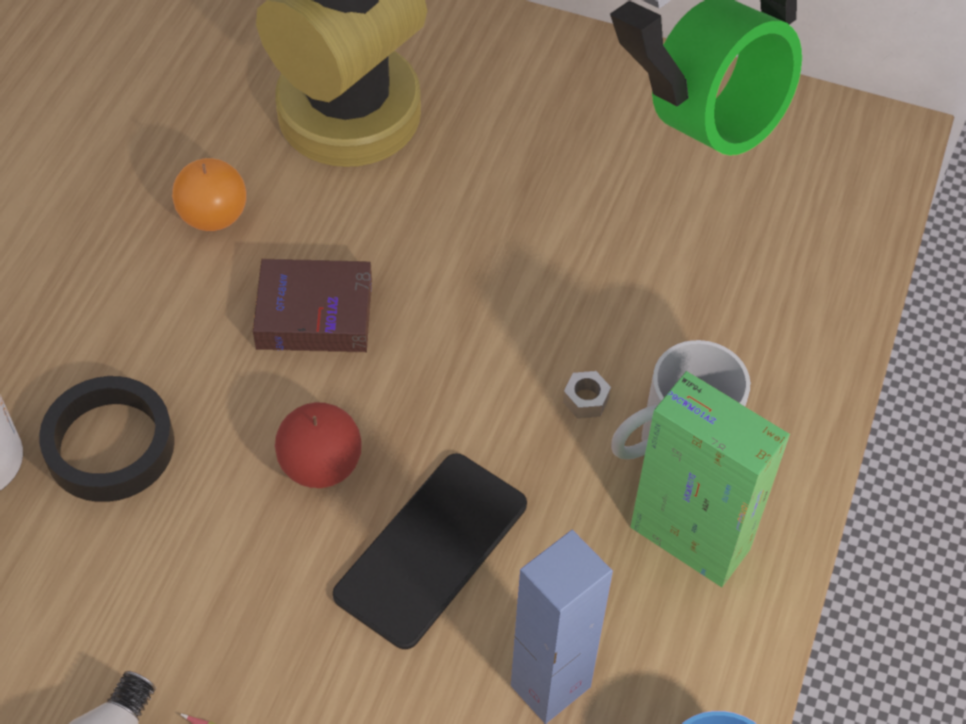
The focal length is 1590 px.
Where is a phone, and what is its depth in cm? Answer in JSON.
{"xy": [429, 551], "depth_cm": 117.9}
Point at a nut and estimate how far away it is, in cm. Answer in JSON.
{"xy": [588, 384], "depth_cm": 126.2}
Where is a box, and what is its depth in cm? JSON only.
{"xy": [558, 625], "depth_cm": 97.5}
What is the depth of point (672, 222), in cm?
136.5
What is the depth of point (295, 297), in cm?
128.1
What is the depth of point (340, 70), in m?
1.280
